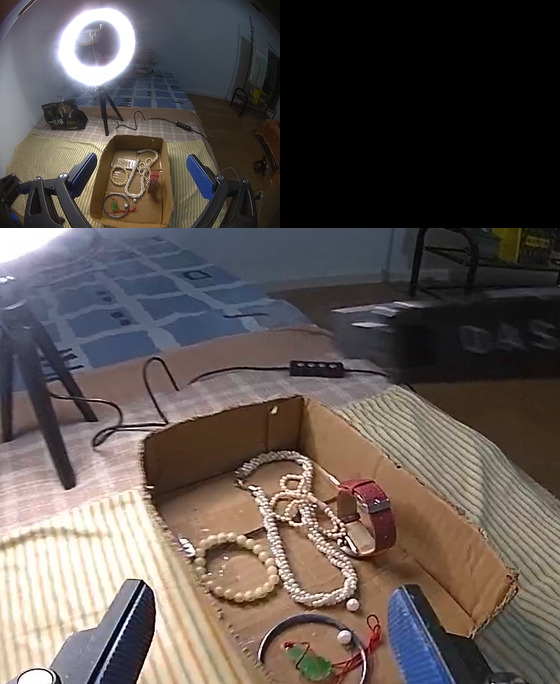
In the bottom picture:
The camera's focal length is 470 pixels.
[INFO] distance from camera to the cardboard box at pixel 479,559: 29.9 cm
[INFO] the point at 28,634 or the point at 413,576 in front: the point at 28,634
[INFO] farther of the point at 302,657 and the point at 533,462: the point at 533,462
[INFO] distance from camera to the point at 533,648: 28.8 cm
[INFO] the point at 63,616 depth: 29.8 cm
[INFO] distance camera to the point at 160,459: 38.3 cm
